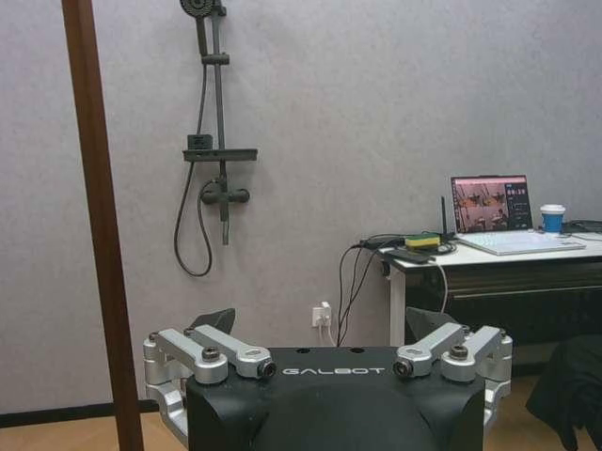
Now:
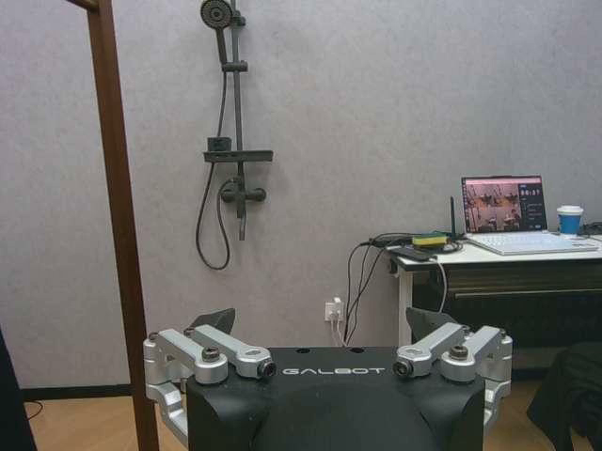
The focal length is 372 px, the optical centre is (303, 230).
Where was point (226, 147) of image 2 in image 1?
[207, 146]
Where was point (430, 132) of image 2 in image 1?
[417, 131]
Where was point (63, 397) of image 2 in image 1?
[23, 424]
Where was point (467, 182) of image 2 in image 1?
[456, 182]
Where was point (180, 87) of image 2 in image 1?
[155, 81]
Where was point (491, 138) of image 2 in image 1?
[476, 138]
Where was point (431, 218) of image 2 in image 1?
[418, 218]
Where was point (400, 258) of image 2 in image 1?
[397, 261]
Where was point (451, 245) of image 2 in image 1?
[444, 246]
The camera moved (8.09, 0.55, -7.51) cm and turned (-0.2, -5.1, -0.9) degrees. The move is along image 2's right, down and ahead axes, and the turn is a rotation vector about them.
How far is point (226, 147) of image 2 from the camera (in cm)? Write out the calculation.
Match in image 1: (207, 146)
Lens distortion: small
With the camera's turn undone = (207, 146) rotated by (0.2, 5.1, 0.9) degrees = (243, 145)
Shift in x = 243 - 226 = 17 px
Pixels from centre = 243 - 303 = -60 px
Depth = (focal length * move right - pixels from centre * move ahead) / shift = (372 * 8.09 - (-60) * (-7.51)) / 17 = (3009.48 - 450.6) / 17 = 2558.88 / 17 = 150.5 cm
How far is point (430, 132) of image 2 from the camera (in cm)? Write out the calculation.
Match in image 1: (417, 131)
Lens distortion: small
With the camera's turn undone = (417, 131) rotated by (0.2, 5.1, 0.9) degrees = (456, 129)
Shift in x = 456 - 430 = 26 px
Pixels from centre = 456 - 303 = 153 px
Depth = (focal length * move right - pixels from centre * move ahead) / shift = (372 * 8.09 - 153 * (-7.51)) / 26 = (3009.48 - (-1149.03)) / 26 = 4158.51 / 26 = 159.9 cm
